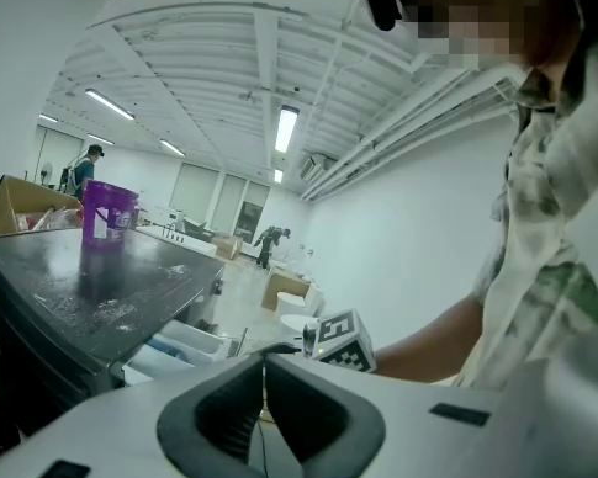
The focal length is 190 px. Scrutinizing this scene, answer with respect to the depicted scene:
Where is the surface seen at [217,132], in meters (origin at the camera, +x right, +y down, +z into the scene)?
(-1.640, -2.343, 3.500)

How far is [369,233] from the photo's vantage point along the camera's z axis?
2.377m

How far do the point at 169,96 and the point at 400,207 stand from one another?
12.360 ft

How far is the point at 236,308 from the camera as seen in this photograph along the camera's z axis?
261.3 centimetres

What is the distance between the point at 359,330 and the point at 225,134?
14.494 ft

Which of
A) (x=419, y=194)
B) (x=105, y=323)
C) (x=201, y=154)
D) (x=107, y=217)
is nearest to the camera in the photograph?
(x=105, y=323)

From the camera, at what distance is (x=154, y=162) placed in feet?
13.327

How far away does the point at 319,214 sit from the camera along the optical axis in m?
4.892

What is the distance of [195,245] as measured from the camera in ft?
9.624

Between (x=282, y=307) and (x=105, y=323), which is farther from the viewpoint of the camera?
(x=282, y=307)

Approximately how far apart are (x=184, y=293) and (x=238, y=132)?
3.843 metres

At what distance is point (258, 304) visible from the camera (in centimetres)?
300.7

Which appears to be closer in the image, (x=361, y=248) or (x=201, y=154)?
(x=361, y=248)

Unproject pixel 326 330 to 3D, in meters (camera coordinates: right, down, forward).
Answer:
(0.041, 0.126, 0.242)

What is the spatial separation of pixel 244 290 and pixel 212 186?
9.761ft

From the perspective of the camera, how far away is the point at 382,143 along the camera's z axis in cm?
190.0

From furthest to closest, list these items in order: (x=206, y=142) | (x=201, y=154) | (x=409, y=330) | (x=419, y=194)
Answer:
(x=201, y=154), (x=206, y=142), (x=419, y=194), (x=409, y=330)

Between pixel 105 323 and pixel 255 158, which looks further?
pixel 255 158

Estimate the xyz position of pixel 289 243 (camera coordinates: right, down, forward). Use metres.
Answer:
(-0.256, 0.111, 4.927)

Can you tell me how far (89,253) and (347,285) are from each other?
98.96 inches

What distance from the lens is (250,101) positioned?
1.770 meters

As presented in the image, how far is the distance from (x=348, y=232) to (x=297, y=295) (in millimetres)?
1309

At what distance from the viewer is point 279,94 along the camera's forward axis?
178.9 centimetres
